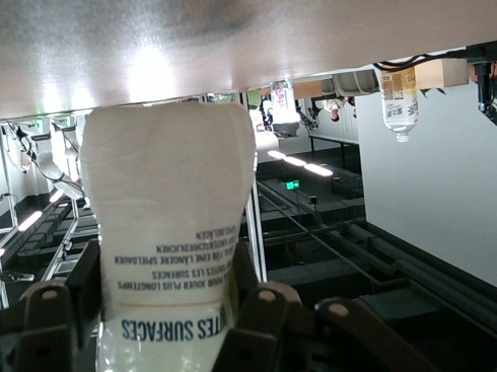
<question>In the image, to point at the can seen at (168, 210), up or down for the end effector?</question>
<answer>In the gripper's camera frame, the direction toward the can seen at (168, 210) is up.</answer>
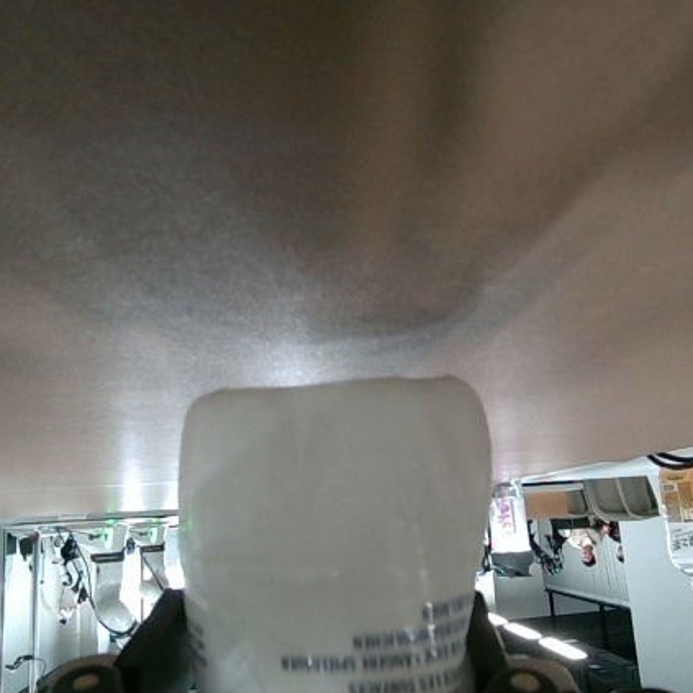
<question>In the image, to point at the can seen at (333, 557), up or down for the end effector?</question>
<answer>In the gripper's camera frame, the direction toward the can seen at (333, 557) is up.</answer>
